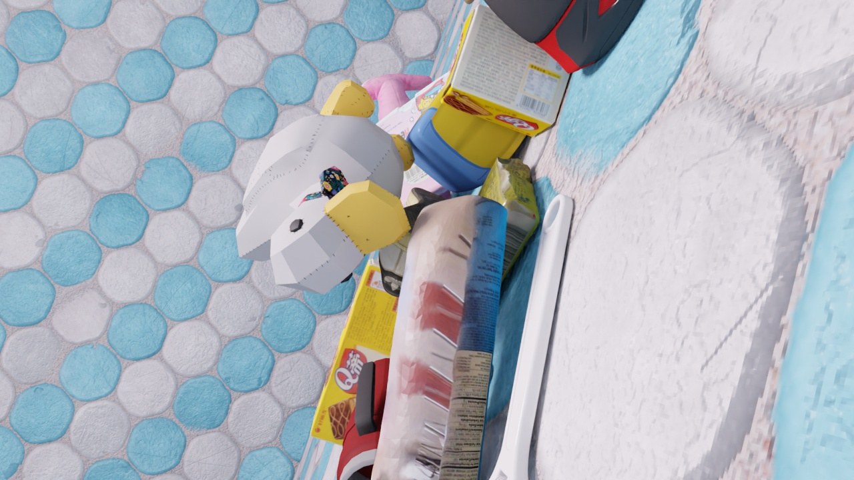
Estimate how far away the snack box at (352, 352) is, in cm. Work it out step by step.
Edge pixels: (378, 266), (320, 438)
Real size ≈ 23.2 cm
Apparent size = √((378 − 320)² + (438 − 266)²) = 182 px
Focal length ≈ 610 px
Distance = focal length × real size ÷ apparent size = 610 × 23.2 ÷ 182 = 77.8 cm
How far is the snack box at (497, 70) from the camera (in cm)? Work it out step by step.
Edge pixels: (457, 50), (566, 90)
Real size ≈ 11.1 cm
Apparent size = √((566 − 457)² + (90 − 50)²) = 116 px
Distance = focal length × real size ÷ apparent size = 610 × 11.1 ÷ 116 = 58.4 cm
